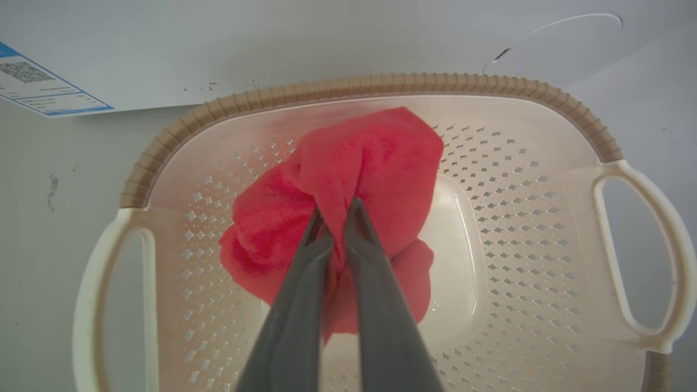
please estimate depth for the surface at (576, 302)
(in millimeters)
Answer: Its depth is about 205 mm.
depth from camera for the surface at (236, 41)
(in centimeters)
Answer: About 20.8 cm.
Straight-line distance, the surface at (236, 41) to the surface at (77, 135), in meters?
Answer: Approximately 0.259 m.
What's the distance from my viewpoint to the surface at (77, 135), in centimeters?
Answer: Around 30.8 cm.
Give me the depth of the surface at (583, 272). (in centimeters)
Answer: It's 20.1 cm away.
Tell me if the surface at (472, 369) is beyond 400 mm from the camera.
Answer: No.
